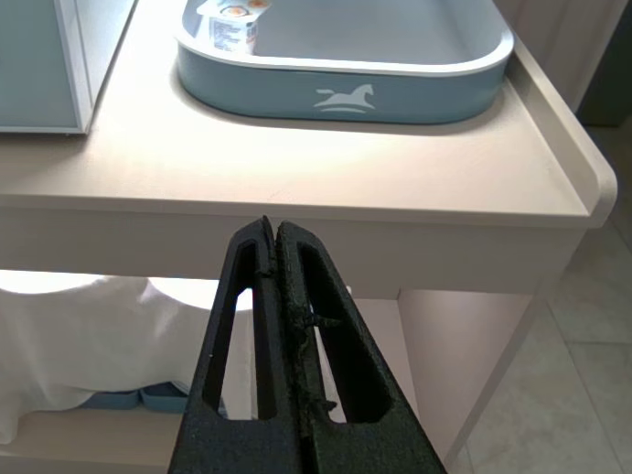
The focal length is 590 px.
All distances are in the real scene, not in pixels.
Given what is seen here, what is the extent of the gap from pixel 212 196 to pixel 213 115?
12.6 cm

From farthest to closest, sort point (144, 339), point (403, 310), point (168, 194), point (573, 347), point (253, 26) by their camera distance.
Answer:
point (573, 347) → point (403, 310) → point (144, 339) → point (253, 26) → point (168, 194)

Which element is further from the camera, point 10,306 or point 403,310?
point 403,310

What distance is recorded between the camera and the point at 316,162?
0.537 metres

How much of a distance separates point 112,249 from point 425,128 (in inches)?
12.48

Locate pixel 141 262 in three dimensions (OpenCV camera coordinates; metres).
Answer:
(-0.161, 0.023, 0.525)

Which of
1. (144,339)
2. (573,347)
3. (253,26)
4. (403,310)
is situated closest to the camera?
(253,26)

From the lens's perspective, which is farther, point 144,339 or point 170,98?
point 144,339

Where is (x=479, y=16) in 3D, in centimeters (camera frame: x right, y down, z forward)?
(17.7, -24.4, 70.9)

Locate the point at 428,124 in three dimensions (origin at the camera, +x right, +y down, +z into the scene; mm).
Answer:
(104, -107, 602)

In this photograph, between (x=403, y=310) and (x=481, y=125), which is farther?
(x=403, y=310)

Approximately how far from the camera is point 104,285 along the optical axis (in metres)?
0.726

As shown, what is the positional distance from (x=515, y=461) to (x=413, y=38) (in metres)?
0.994

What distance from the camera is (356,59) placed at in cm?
69.6

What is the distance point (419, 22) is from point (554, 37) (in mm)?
487

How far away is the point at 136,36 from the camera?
0.678m

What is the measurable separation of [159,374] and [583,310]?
124.8 centimetres

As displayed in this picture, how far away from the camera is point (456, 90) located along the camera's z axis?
58.5cm

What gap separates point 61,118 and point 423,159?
32.3cm

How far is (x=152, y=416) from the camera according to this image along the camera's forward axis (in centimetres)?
84.9

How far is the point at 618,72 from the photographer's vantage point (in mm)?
2318

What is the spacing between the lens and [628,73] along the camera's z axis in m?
2.327

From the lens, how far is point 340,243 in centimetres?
52.1
